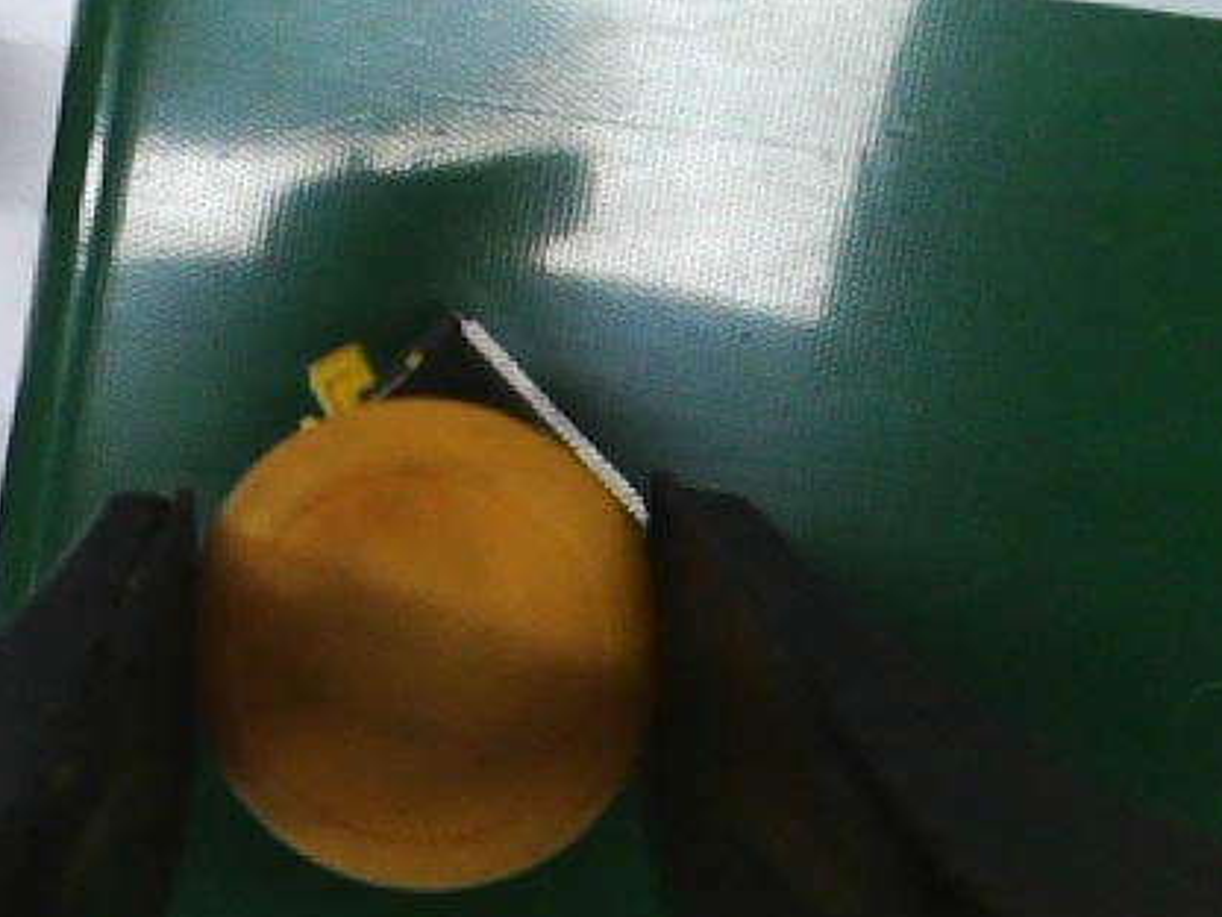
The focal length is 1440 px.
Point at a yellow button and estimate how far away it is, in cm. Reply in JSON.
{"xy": [424, 612], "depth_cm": 11.4}
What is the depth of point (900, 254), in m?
0.184
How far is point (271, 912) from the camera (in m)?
0.187
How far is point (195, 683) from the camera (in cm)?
11.9
